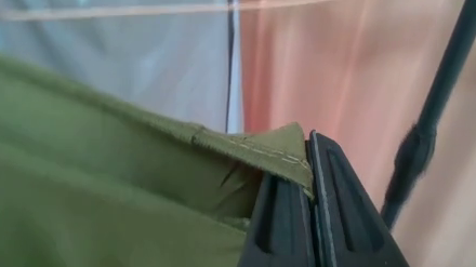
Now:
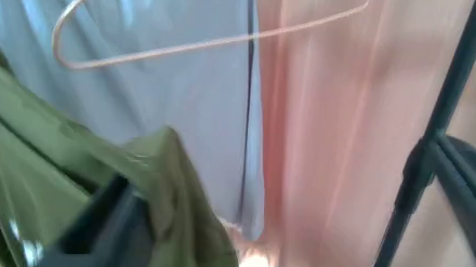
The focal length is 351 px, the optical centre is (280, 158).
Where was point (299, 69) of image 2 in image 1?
[281, 53]
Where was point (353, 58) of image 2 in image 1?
[338, 40]
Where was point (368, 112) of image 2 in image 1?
[355, 98]
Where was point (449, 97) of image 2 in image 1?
[447, 76]
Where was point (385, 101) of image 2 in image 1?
[373, 85]
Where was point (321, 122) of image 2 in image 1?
[306, 109]
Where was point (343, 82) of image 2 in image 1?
[328, 66]
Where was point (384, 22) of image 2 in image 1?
[370, 0]
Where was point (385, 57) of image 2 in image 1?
[372, 39]
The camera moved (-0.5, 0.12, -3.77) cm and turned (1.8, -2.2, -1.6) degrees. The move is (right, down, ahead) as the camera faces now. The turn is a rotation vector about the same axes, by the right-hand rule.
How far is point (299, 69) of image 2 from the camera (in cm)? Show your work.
Match in image 1: (281, 53)
Lens distortion: small
Corrected for the turn = (281, 53) rotated by (-1.8, 2.2, 1.6) degrees = (297, 65)
Shift in y = 65 - 69 = -4 px, too small to triangulate
Depth ≈ 72.6 cm
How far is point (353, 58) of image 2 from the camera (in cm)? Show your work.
Match in image 1: (338, 40)
Lens distortion: small
Corrected for the turn = (338, 40) rotated by (-1.8, 2.2, 1.6) degrees = (354, 53)
Shift in y = 53 - 58 = -5 px, too small to triangulate
Depth ≈ 67.4 cm
